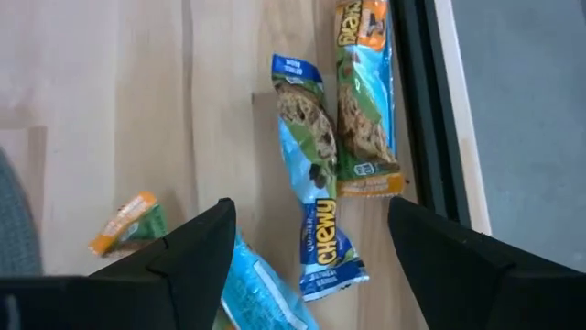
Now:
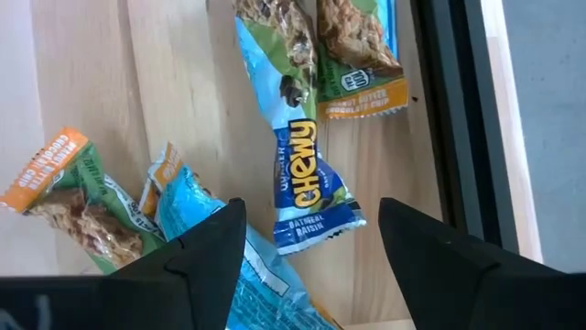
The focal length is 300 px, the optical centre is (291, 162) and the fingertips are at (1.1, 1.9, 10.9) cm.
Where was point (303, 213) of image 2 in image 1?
[323, 268]
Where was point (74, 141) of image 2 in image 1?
[147, 201]
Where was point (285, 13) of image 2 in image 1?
[316, 118]
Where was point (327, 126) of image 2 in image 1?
[340, 201]
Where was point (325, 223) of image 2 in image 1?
[338, 276]
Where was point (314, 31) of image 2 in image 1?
[335, 130]
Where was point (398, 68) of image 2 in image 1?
[396, 164]
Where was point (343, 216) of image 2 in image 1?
[352, 272]
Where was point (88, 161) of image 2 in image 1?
[157, 218]
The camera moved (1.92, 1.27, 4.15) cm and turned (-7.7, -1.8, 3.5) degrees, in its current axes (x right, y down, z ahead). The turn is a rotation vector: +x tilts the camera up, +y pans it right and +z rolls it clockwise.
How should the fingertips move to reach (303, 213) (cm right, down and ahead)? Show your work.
In image 1: (323, 268)
Lens distortion: small
Corrected for the turn = (323, 268) rotated by (7.7, 1.8, -3.5) degrees = (336, 222)
Parallax in x = 336 - 303 = 33 px
Pixels from centre = 336 - 291 = 45 px
Depth = (focal length · move right - pixels from centre · move ahead) / parallax = (300 · 1.92 - 45 · 4.15) / 33 = (576 - 186.75) / 33 = 389.25 / 33 = 11.8 cm
Right of the camera = (x - centre x) · depth / focal length = (303 - 291) · 11.8 / 300 = 0.5 cm
Down from the camera = (y - centre y) · depth / focal length = (213 - 162) · 11.8 / 300 = 2.0 cm
From the fingertips = (right, down, depth) - fingertips = (0.5, 2.0, 11.8) - (1.1, 1.9, 10.9) = (-0.6, 0.1, 0.9) cm
Between the fingers? maybe
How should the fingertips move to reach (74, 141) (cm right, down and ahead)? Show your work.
In image 1: (147, 201)
Lens distortion: small
Corrected for the turn = (147, 201) rotated by (7.7, 1.8, -3.5) degrees = (161, 168)
Parallax in x = 161 - 74 = 87 px
Pixels from centre = 161 - 291 = -130 px
Depth = (focal length · move right - pixels from centre · move ahead) / parallax = (300 · 1.92 - (-130) · 4.15) / 87 = (576 - (-539.5)) / 87 = 1115.5 / 87 = 12.8 cm
Right of the camera = (x - centre x) · depth / focal length = (74 - 291) · 12.8 / 300 = -9.3 cm
Down from the camera = (y - centre y) · depth / focal length = (141 - 162) · 12.8 / 300 = -0.9 cm
From the fingertips = (right, down, depth) - fingertips = (-9.3, -0.9, 12.8) - (1.1, 1.9, 10.9) = (-10.4, -2.8, 1.9) cm
Between the fingers? no
